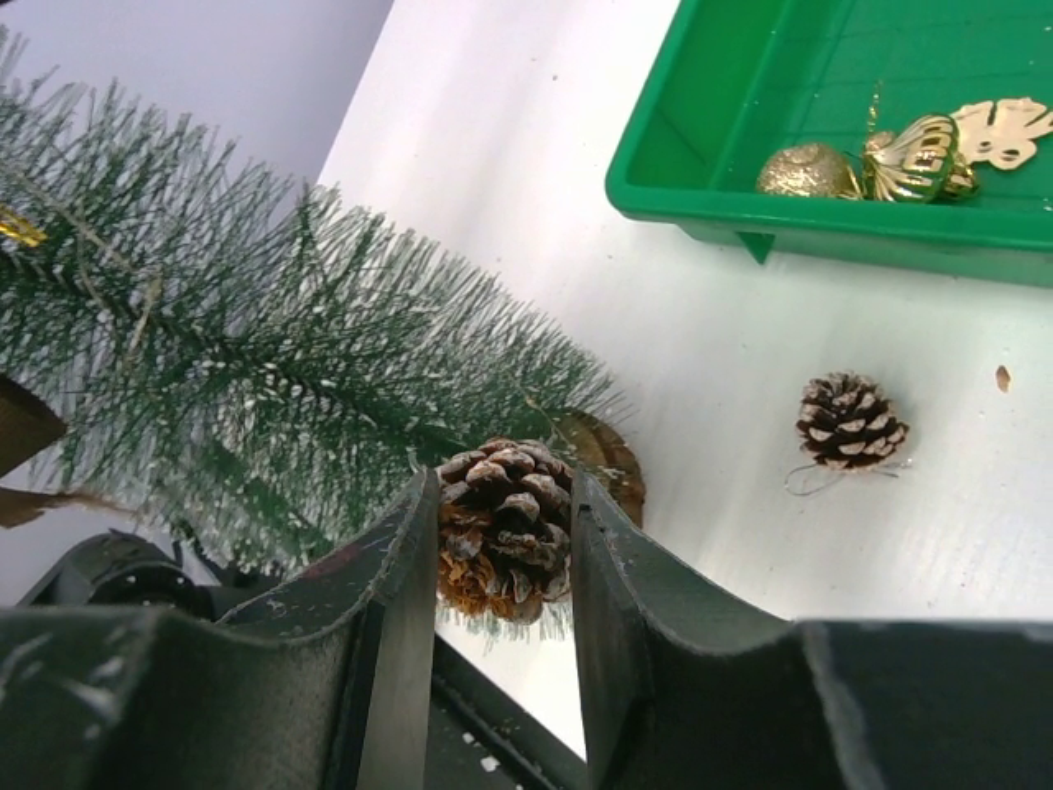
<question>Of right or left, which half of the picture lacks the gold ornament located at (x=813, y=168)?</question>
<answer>left</answer>
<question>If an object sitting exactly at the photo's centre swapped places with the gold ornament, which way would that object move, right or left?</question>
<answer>right</answer>
